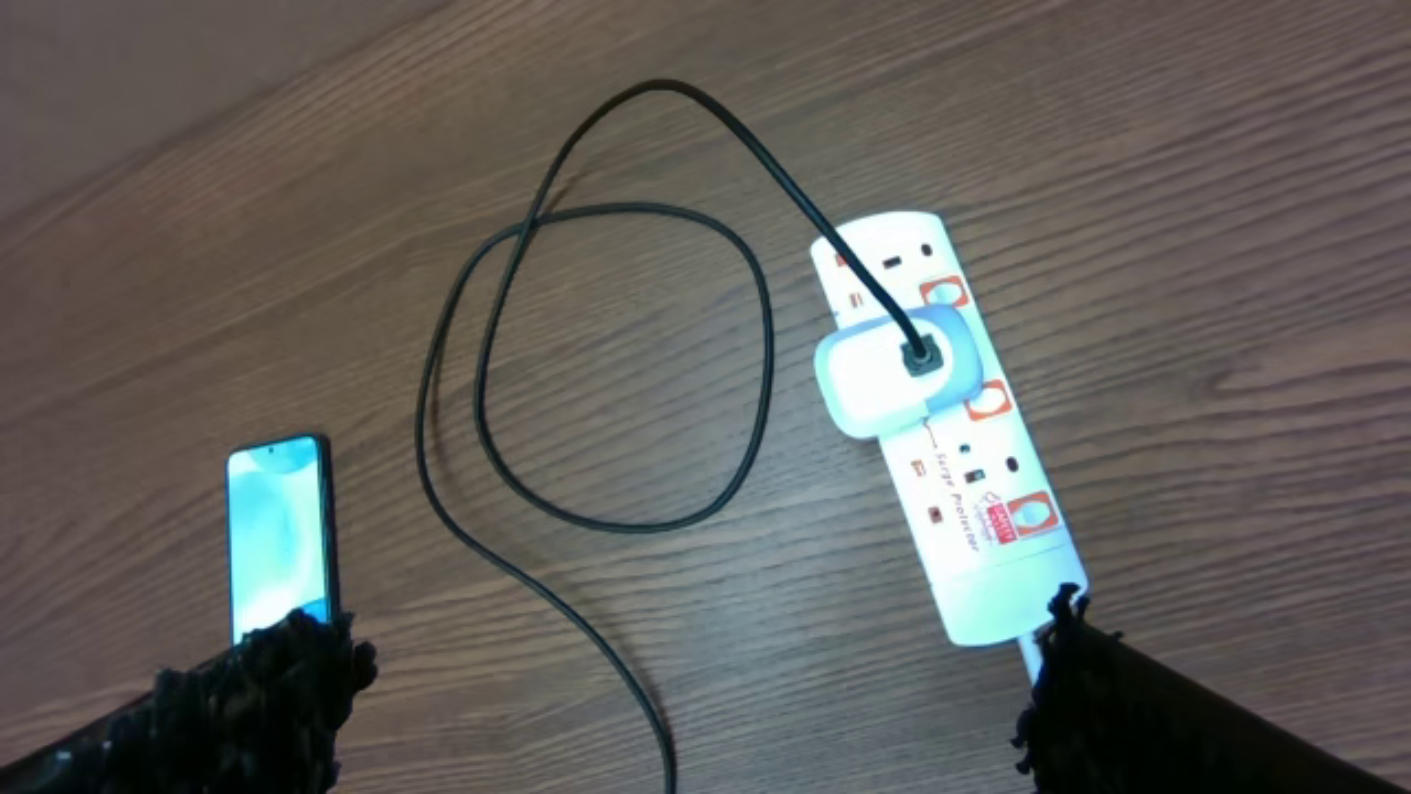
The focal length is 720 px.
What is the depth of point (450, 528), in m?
0.418
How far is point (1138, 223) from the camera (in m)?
0.345
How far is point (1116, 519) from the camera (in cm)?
32.9
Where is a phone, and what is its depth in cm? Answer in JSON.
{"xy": [276, 470], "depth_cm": 44.9}
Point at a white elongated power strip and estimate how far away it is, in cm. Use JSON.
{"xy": [977, 497], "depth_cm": 32.1}
